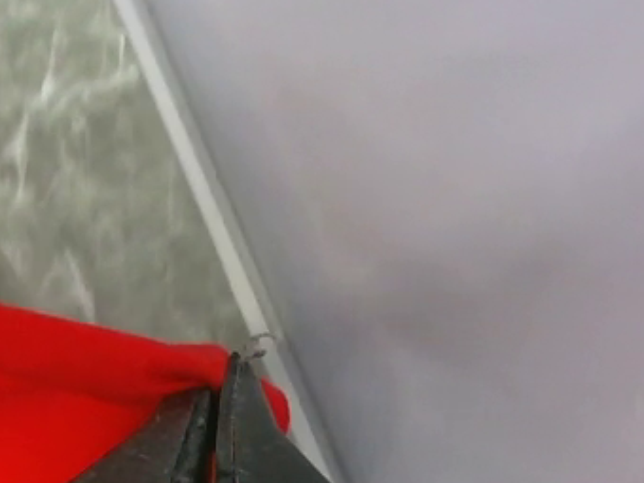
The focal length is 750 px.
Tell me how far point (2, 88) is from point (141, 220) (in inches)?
3.01

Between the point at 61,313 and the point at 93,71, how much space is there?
10.5cm

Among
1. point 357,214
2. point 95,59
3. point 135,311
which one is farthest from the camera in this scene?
point 95,59

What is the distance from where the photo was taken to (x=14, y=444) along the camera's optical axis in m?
0.230

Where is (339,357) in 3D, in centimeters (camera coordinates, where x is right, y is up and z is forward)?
(0.7, -4.7, 30.5)

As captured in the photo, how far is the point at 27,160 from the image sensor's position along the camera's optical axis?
0.288 meters

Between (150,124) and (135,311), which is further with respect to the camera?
(150,124)

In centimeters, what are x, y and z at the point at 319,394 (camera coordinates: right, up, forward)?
(-0.2, -6.6, 31.8)

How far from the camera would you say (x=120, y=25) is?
1.054 feet

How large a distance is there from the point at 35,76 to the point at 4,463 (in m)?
0.156

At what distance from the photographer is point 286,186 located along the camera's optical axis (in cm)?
30.1

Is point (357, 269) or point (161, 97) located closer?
point (357, 269)

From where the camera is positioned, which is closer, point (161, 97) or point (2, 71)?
point (2, 71)

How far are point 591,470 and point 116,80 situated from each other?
23.3cm

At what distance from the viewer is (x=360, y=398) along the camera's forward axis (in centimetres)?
30.1

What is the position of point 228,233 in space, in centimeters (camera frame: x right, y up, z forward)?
(-4.0, 0.3, 31.8)

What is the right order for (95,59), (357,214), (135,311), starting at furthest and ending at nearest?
1. (95,59)
2. (135,311)
3. (357,214)

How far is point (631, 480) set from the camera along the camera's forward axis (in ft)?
0.666

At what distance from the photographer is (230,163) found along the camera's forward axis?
326 millimetres

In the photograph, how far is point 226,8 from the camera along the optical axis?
299mm

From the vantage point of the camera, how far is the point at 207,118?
0.329m

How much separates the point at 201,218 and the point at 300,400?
0.290 feet

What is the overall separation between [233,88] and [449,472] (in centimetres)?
17.4
